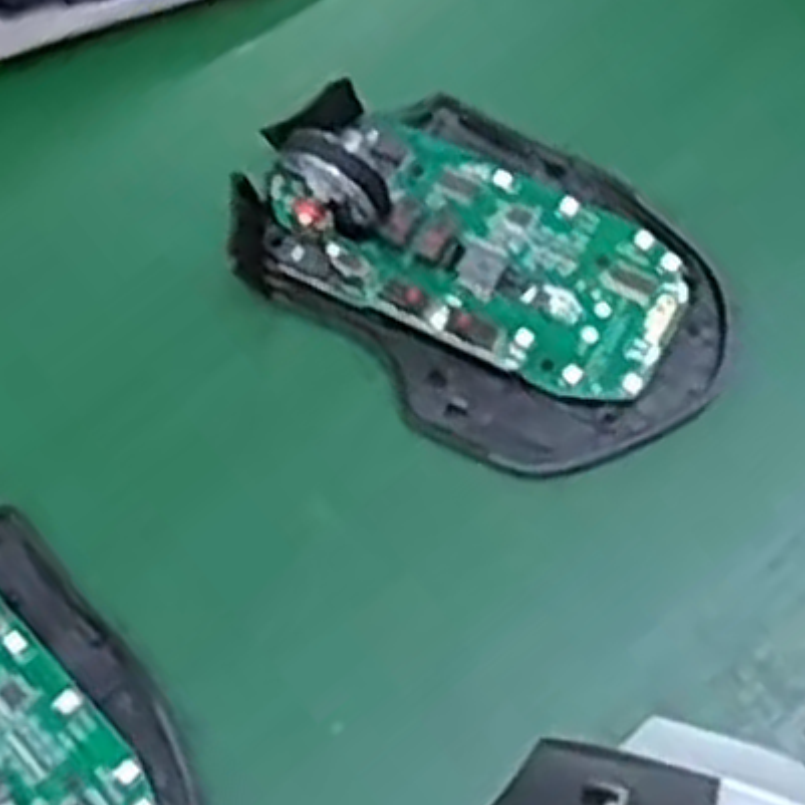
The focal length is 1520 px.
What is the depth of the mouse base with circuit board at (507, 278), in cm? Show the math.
Opposite edges: (293, 113), (669, 433)
Actual size: about 11.0 cm
Apparent size = sqrt((669 - 293)^2 + (433 - 113)^2) = 494 px
Depth = focal length * actual size / apparent size = 1520 * 11.0 / 494 = 33.8 cm
